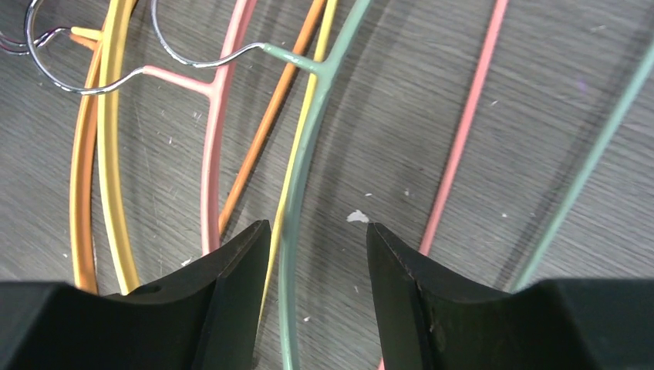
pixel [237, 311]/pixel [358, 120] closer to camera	pixel [237, 311]
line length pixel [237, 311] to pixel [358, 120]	10.7 centimeters
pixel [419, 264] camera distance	9.3 centimeters
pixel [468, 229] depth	15.6 centimeters
